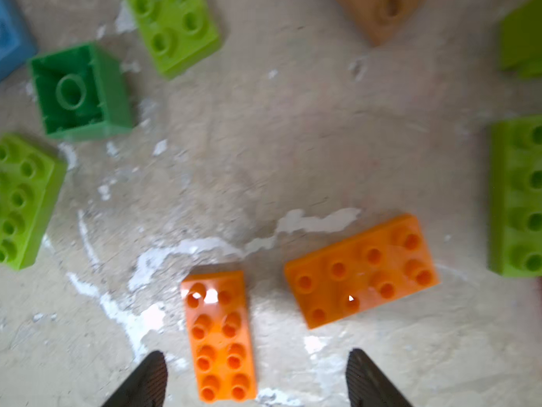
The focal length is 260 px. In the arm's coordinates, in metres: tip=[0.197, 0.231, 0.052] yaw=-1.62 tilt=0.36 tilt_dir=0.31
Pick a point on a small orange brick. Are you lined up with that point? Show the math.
Small orange brick: pixel (221, 334)
Spot straight below the gripper: (267, 305)
Offset right in the image ≈ -0.022 m
Offset up in the image ≈ -0.009 m
Image right, in the arm's axes = (cos(yaw), sin(yaw)) = (cos(-1.62), sin(-1.62)) = (-0.049, -0.999)
Image up, in the arm's axes = (-sin(yaw), cos(yaw)) = (0.999, -0.049)
Move = offset right × image right + offset up × image up = -0.022 × (-0.049, -0.999) + (-0.009) × (0.999, -0.049) = (-0.008, 0.022) m
New position = tip + move = (0.197, 0.231) + (-0.008, 0.022) = (0.189, 0.253) m
Distance to move = √((-0.008)² + 0.022²) = 0.023 m
Lined up (within 0.02 m)? 0.023 ≥ 0.02, so no
